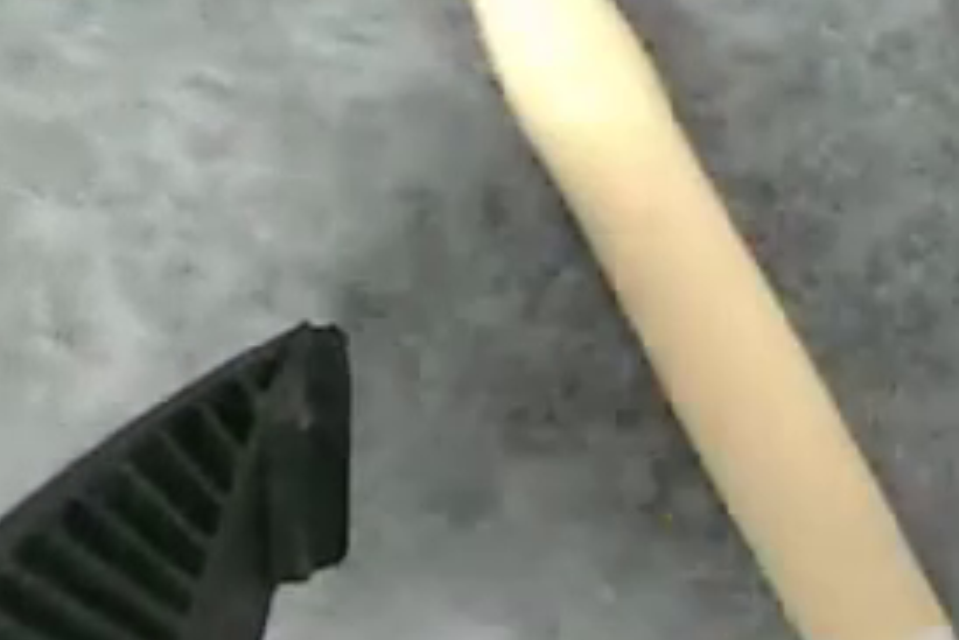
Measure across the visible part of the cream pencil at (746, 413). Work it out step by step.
True size ≈ 1.1 cm
Opposite edges: (693, 442), (819, 375)
Size in pixels = √((819 - 693)² + (442 - 375)²) = 143 px
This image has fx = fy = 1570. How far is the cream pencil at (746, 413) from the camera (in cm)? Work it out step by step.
Depth = focal length × true size / size in pixels = 1570 × 1.1 / 143 = 12.1 cm
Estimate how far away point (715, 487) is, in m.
0.130
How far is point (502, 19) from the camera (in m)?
0.122
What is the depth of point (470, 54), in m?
0.129
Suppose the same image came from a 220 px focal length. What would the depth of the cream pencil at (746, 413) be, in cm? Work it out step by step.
Depth = focal length × true size / size in pixels = 220 × 1.1 / 143 = 1.7 cm
